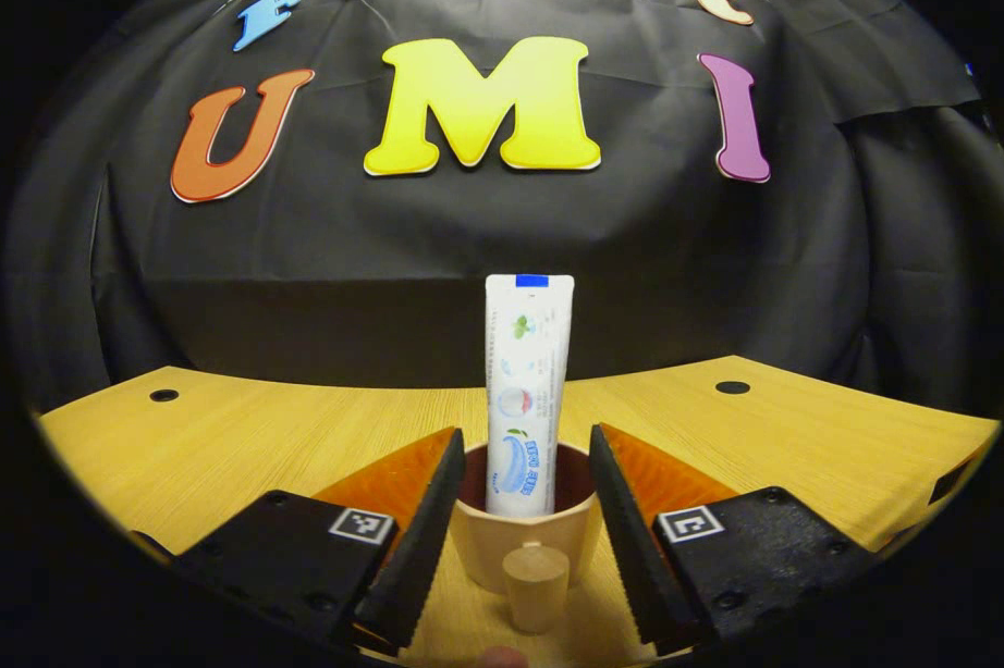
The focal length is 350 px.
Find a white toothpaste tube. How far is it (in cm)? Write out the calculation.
Location: (529, 298)
Edges: (487, 396), (561, 396)
Size in the image = 561 - 487 = 74 px
Real size ≈ 2.9 cm
Distance = focal length × real size / size in the image = 350 × 2.9 / 74 = 13.7 cm
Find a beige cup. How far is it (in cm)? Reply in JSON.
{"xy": [490, 534], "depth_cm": 10.1}
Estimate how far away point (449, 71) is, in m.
0.43
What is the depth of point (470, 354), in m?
0.45
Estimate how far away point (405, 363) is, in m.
0.43
